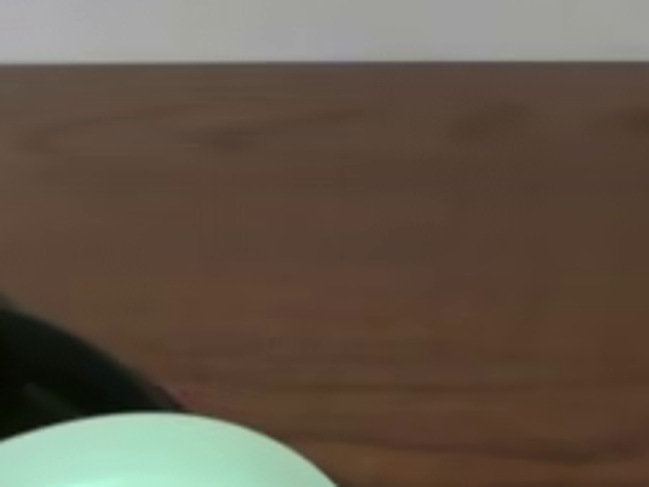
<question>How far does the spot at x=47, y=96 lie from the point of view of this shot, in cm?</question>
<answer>~60.2 cm</answer>
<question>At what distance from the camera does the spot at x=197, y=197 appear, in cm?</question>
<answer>~49.1 cm</answer>
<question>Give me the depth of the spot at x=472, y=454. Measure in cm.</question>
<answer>~33.3 cm</answer>
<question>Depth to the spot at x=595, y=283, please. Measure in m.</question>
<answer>~0.409 m</answer>
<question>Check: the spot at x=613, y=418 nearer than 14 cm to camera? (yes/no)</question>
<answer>no</answer>
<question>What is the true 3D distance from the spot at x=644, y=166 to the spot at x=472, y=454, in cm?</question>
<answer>~21.4 cm</answer>
